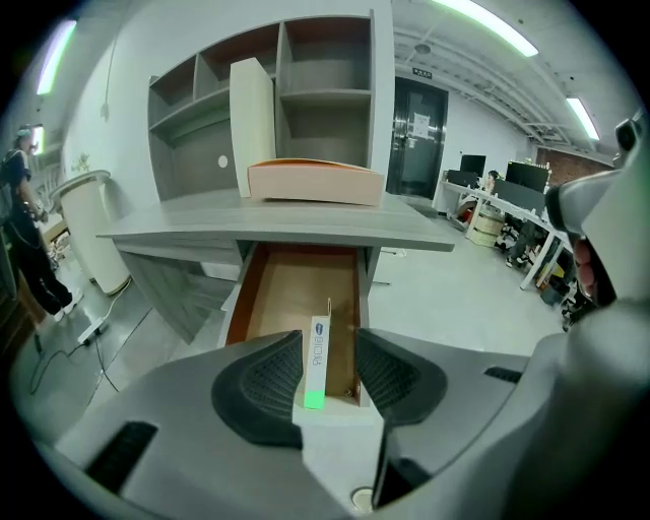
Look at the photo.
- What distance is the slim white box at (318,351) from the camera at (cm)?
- 16 cm.
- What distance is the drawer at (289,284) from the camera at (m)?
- 0.27 m.
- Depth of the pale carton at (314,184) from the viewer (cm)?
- 25 cm.
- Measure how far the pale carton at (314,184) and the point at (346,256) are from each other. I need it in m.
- 0.15 m.
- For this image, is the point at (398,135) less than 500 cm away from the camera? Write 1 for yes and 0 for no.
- 1
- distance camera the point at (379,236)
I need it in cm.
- 16 cm.
